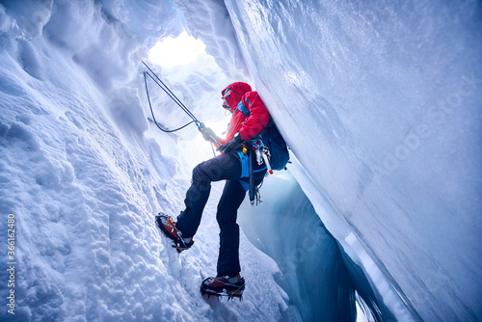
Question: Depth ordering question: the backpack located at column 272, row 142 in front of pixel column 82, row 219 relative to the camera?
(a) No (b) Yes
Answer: a

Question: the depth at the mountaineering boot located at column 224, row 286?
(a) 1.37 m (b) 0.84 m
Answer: a

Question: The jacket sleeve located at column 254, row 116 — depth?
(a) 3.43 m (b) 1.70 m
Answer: b

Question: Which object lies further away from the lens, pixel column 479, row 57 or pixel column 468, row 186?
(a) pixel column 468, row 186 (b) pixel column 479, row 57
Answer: a

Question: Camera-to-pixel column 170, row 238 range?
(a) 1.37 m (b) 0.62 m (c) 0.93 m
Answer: a

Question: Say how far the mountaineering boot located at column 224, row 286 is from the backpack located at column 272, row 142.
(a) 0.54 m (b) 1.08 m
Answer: b

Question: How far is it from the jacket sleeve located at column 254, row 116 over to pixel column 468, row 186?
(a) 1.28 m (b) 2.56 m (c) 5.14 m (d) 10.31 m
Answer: a

